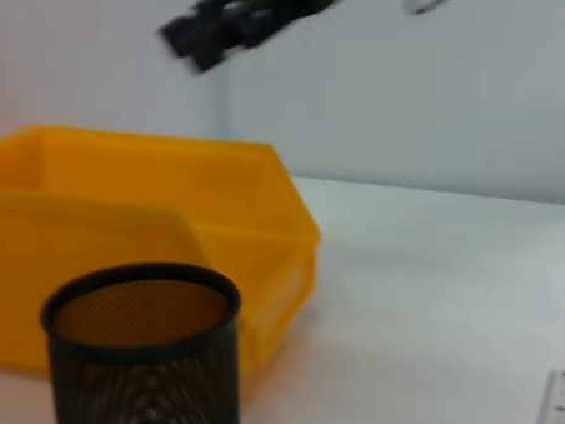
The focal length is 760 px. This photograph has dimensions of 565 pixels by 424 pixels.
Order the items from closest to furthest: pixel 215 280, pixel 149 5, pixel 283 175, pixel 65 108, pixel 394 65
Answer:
pixel 215 280, pixel 283 175, pixel 65 108, pixel 149 5, pixel 394 65

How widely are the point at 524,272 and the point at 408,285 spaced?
101 mm

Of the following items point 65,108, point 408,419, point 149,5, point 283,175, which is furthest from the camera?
point 149,5

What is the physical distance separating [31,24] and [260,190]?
20.7 centimetres

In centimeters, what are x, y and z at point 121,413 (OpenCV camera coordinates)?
(-6.2, 7.8, 30.3)

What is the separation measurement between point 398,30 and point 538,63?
0.475ft

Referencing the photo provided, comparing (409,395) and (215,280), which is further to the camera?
(409,395)

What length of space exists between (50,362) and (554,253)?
46.9cm

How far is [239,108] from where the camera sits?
87.5 cm

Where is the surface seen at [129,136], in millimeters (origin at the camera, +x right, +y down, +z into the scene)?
(-107, -53, 537)

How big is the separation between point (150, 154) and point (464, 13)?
390 millimetres

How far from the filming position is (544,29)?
0.739 m

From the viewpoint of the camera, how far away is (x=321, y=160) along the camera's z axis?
0.861 metres

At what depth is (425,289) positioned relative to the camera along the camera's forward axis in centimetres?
58.3

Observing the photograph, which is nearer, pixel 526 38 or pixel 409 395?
pixel 409 395

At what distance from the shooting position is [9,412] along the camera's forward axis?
0.437 meters

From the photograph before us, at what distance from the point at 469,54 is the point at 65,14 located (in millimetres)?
400

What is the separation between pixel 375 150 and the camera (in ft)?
2.742

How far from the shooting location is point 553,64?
745 millimetres

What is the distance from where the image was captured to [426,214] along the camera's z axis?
0.747m

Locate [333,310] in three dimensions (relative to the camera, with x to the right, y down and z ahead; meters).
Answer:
(0.037, 0.072, 0.552)

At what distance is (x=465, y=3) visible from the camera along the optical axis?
75.6 centimetres
